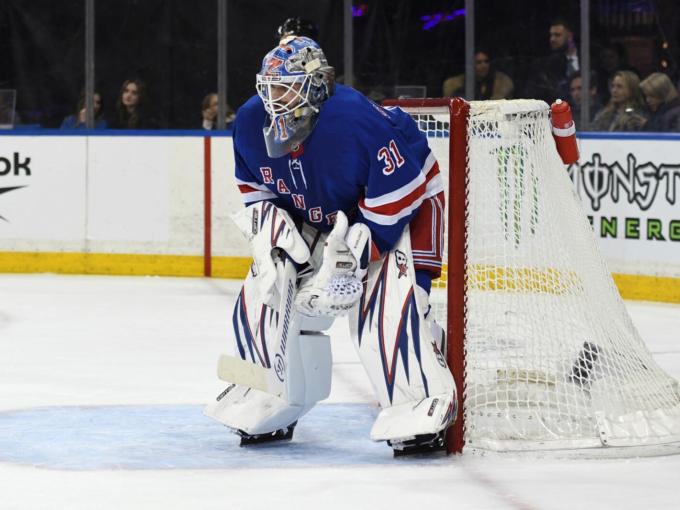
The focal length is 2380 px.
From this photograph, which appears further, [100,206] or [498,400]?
[100,206]

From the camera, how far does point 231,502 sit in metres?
5.15

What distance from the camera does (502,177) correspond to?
6.89 m

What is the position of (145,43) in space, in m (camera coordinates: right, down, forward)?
(-1.19, -1.29, 14.59)

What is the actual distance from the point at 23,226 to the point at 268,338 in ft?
27.5

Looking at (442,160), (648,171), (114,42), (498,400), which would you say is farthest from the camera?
(114,42)

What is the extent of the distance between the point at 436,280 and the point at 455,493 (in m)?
1.49

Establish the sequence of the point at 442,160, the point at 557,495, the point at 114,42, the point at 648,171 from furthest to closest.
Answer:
the point at 114,42, the point at 648,171, the point at 442,160, the point at 557,495

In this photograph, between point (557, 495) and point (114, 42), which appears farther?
point (114, 42)

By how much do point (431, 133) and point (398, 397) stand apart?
558 cm

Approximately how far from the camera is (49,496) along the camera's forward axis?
5247 mm

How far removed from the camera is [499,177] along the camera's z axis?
681 centimetres

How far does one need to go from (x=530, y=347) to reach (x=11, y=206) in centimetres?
817

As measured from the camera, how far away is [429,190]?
20.1ft

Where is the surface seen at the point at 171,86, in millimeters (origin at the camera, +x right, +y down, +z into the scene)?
(-1028, -1029, 14554)

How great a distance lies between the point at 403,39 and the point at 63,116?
6.97 ft

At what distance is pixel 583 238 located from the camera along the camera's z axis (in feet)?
22.3

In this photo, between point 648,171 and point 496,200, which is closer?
point 496,200

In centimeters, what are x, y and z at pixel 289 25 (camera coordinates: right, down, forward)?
(-25, -113, 1171)

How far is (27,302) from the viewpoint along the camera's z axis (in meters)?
11.9

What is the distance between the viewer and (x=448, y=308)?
6049 millimetres

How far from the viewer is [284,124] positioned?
5.75m

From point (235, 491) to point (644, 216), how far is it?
7181mm
